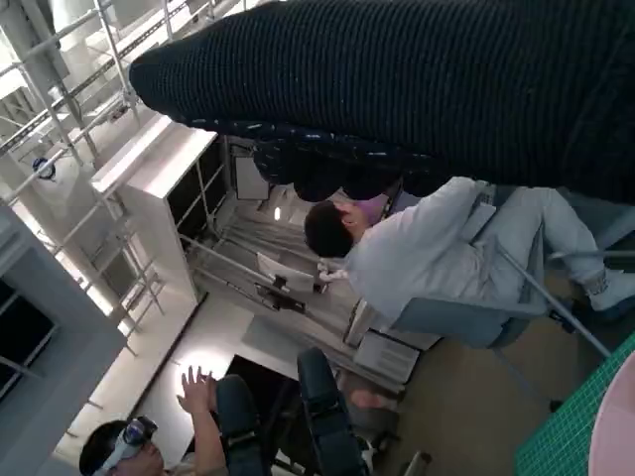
What depth would a depth sensor at the camera report for pixel 618,297? -> about 1.41 m
How far is pixel 561,234 to pixel 440,249? -> about 0.48 m
distance from camera to pixel 433,213? -> about 1.27 m
camera to pixel 629,322 distance pls -> about 1.42 m
From the camera, how far is pixel 401,308? -> about 1.32 m
Find the real distance, not the image one, between pixel 618,297 and pixel 433,213. -> about 0.77 m
